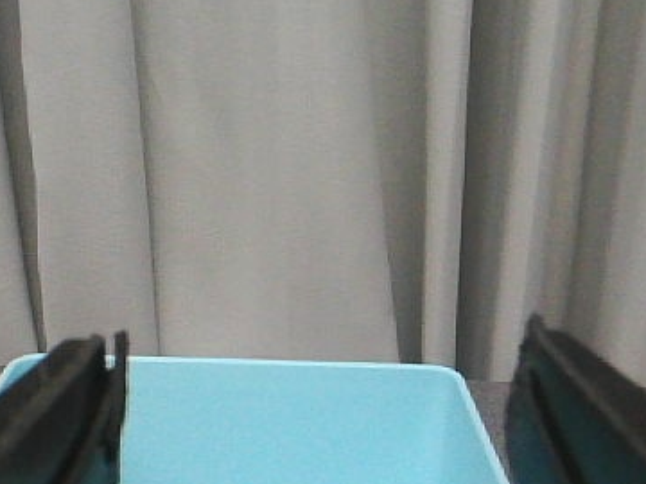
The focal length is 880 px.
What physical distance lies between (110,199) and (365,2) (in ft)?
0.77

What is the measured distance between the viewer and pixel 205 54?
0.64 metres

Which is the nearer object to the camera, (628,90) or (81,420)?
(81,420)

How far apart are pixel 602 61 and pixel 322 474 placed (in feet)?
1.26

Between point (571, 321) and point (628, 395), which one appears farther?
point (571, 321)

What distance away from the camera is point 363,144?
65.1cm

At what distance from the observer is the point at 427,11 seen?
0.63 metres

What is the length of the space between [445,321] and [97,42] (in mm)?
342

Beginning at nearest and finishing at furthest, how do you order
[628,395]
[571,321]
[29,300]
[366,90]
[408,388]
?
[628,395], [408,388], [366,90], [29,300], [571,321]

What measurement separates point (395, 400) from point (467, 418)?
0.06 metres

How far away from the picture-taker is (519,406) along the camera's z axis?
11.4cm

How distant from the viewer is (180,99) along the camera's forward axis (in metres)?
0.65

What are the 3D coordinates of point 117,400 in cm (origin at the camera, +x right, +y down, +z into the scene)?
(-2.6, 2.0, 11.3)

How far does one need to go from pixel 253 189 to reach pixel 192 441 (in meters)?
0.23

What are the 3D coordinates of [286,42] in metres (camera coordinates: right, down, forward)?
(-0.026, -0.143, 0.622)

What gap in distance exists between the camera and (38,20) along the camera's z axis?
1.969 ft

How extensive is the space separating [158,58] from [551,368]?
0.58 metres

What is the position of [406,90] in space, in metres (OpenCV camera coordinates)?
(0.063, -0.114, 0.658)

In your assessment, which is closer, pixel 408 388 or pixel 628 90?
pixel 408 388

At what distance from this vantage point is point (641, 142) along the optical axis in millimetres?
669

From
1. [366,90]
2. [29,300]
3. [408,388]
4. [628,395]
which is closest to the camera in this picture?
[628,395]

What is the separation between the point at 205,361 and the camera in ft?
1.57

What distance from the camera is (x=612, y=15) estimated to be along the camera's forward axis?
65.8 centimetres
